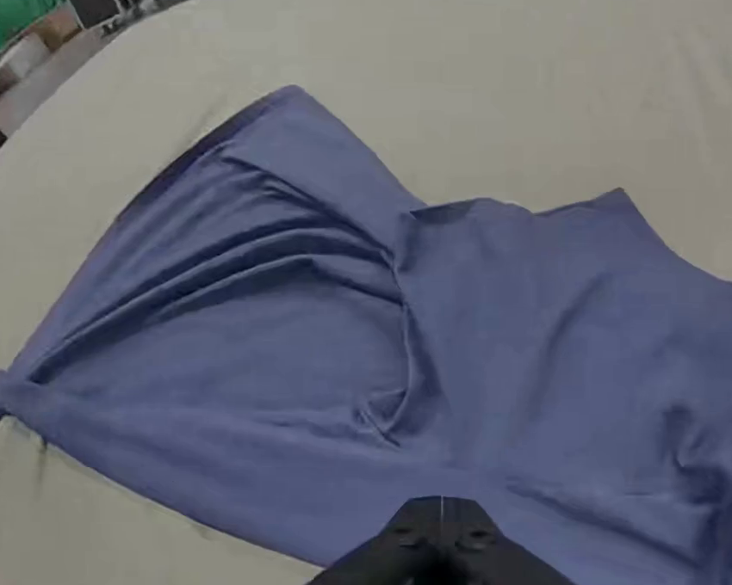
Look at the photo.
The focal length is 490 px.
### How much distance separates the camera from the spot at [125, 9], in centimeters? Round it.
Estimated at 428 cm.

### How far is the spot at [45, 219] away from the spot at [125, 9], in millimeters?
Roughly 5125 mm.

